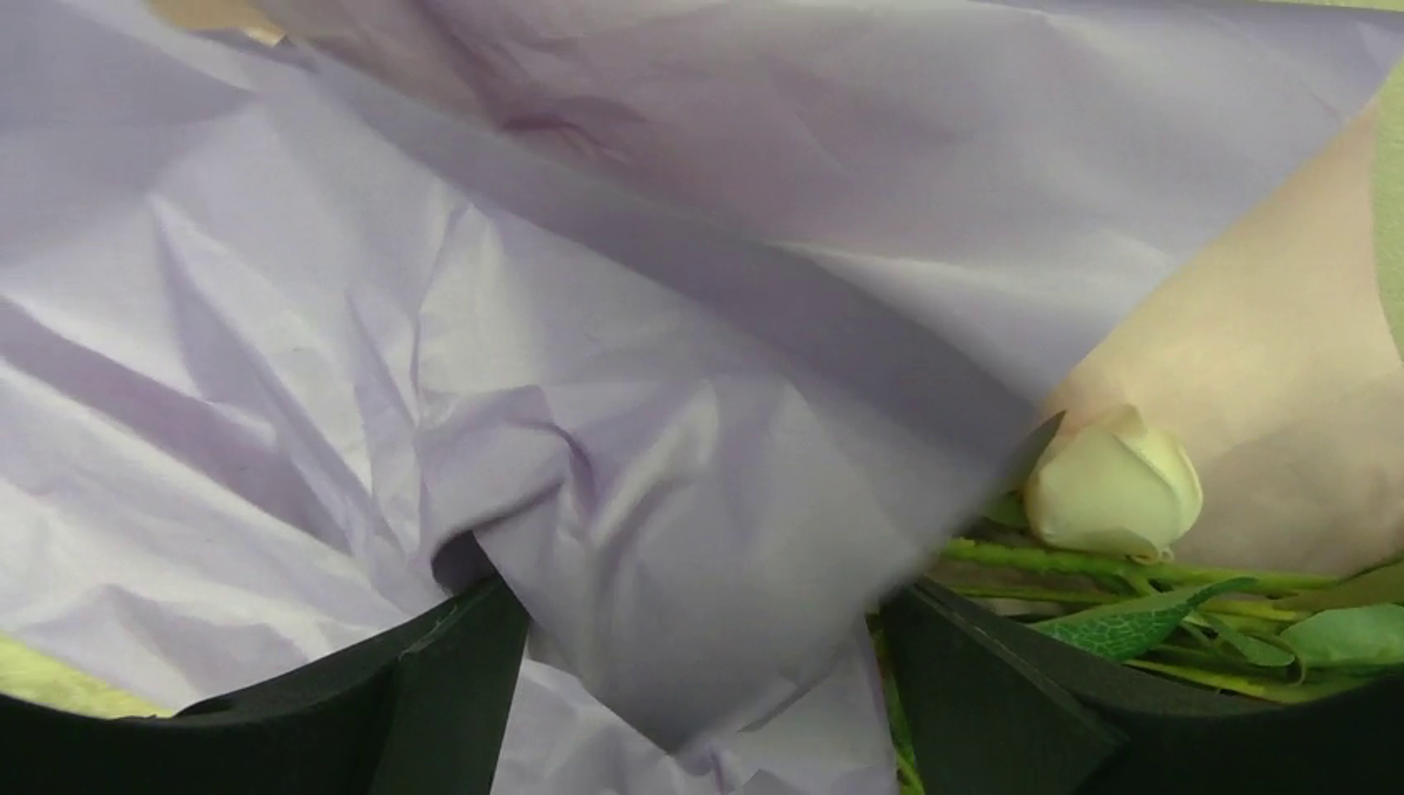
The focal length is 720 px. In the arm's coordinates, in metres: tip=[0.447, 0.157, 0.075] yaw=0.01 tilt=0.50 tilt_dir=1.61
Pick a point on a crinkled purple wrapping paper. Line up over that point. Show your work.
Crinkled purple wrapping paper: at (378, 340)
Spot straight below the gripper: (703, 583)
Gap right in the picture ~ -0.070 m
Gap up in the picture ~ 0.047 m
Picture right, in the arm's axes = (cos(yaw), sin(yaw)) = (cos(0.01), sin(0.01)) = (1.000, 0.010)
Picture up, in the arm's axes = (-sin(yaw), cos(yaw)) = (-0.010, 1.000)
Move = gap right * picture right + gap up * picture up = -0.070 * (1.000, 0.010) + 0.047 * (-0.010, 1.000) = (-0.070, 0.046) m
New position = tip + move = (0.447, 0.157) + (-0.070, 0.046) = (0.377, 0.203) m
Distance to move = sqrt((-0.070)**2 + 0.046**2) = 0.084 m
Lined up before moving (within 0.02 m)? 0.084 >= 0.02, so no
